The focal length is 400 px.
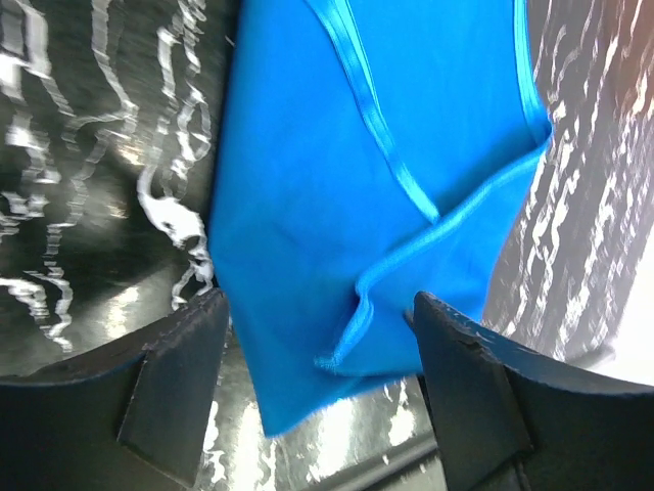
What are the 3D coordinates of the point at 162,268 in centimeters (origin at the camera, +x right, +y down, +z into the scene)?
(-6.9, 0.8, 16.5)

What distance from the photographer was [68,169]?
0.14 meters

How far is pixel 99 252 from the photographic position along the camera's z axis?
14.8cm

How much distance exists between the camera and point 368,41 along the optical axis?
197 millimetres

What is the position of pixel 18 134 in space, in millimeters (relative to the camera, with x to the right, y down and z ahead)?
(-98, -36, 125)

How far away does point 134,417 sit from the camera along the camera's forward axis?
7.5 cm

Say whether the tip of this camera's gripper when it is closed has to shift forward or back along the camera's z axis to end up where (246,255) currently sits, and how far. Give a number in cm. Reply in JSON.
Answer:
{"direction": "forward", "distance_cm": 3.2}

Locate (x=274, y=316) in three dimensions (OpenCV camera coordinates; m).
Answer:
(-0.026, 0.032, 0.191)

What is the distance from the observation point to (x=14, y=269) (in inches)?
5.24

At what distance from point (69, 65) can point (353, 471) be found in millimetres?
296

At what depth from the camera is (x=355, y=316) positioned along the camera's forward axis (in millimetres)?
220

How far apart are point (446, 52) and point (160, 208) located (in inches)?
7.30

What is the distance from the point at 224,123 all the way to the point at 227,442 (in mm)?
162

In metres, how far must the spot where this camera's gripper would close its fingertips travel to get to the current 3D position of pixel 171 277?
0.07

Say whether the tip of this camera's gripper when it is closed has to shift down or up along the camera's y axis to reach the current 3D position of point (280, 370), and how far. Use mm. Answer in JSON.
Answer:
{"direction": "down", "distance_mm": 37}

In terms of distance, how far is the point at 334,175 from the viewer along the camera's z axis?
8.08 inches

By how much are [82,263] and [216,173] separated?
61 millimetres

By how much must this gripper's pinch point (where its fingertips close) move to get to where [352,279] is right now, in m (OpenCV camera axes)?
(0.015, -0.002, 0.077)

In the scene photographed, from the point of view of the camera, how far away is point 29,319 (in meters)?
0.14

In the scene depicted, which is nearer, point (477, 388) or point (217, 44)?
point (477, 388)

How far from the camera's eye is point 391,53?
0.686 ft

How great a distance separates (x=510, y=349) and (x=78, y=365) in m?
0.09

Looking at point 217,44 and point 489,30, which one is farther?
point 489,30

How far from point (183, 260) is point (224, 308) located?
0.04 m

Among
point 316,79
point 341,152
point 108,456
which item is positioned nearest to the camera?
point 108,456

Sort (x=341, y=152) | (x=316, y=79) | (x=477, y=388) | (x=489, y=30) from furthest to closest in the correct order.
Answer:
(x=489, y=30), (x=341, y=152), (x=316, y=79), (x=477, y=388)

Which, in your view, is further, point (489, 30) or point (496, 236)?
point (496, 236)
